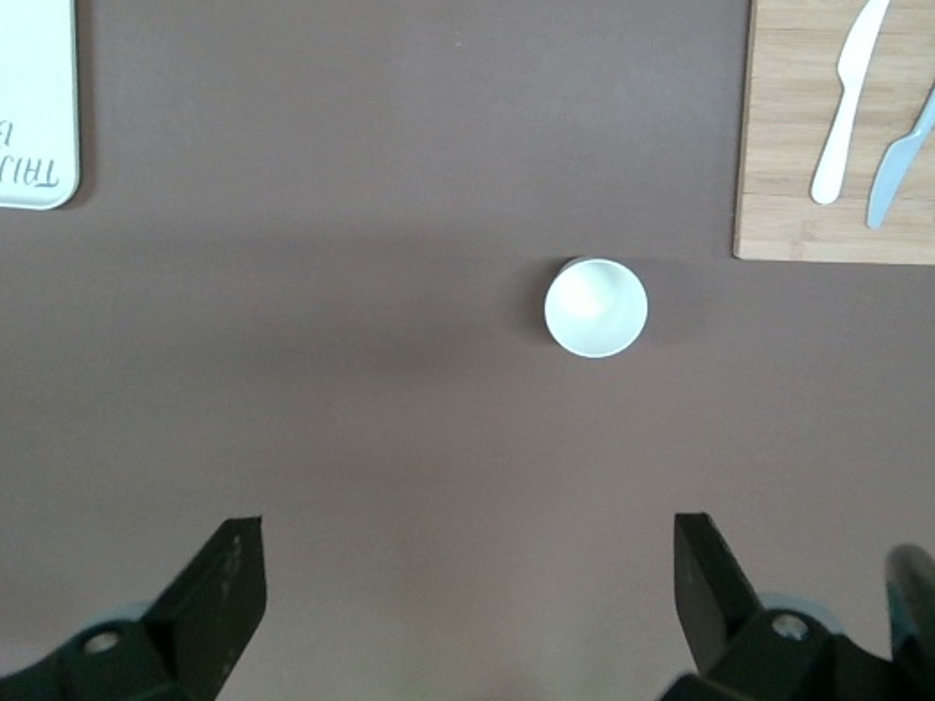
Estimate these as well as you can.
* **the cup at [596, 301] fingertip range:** 403 millimeters.
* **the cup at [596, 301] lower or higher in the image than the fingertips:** Higher.
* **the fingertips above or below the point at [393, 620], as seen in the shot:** Above.
